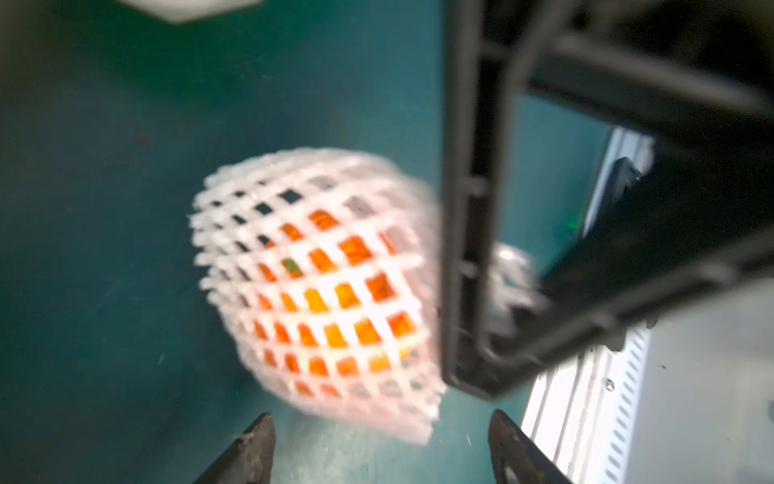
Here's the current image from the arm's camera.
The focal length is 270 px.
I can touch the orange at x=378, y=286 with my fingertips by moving 0.1 cm left, 4.3 cm up and 0.7 cm forward.
